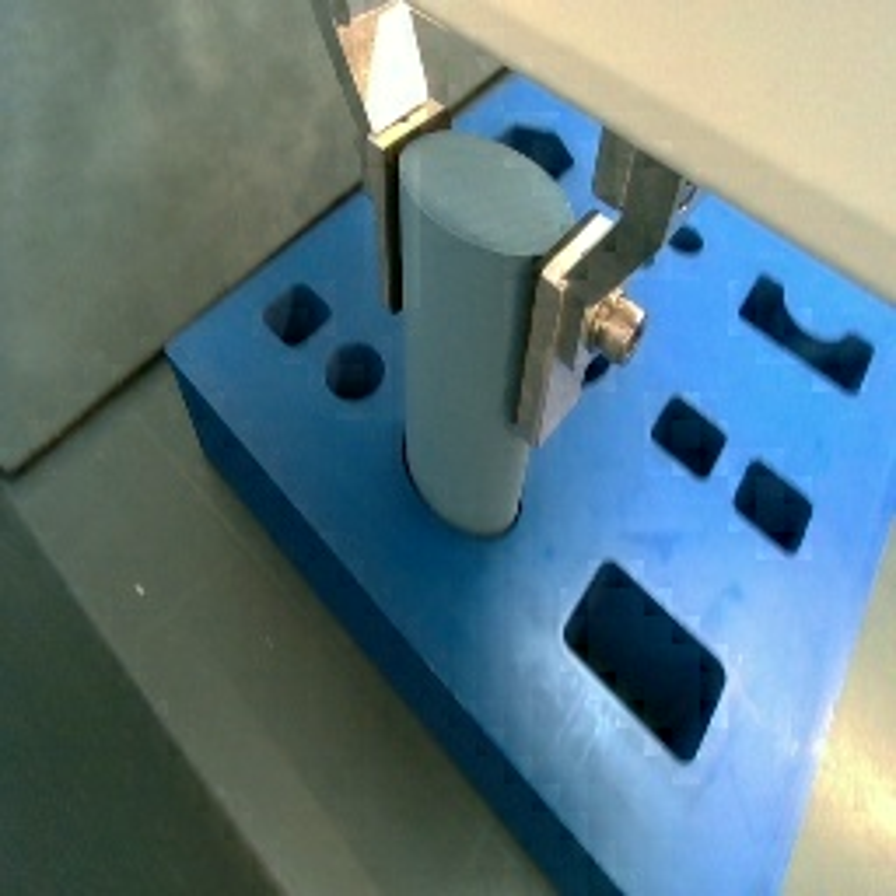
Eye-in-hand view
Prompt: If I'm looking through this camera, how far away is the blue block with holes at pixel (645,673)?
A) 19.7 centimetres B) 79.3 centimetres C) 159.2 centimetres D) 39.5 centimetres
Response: A

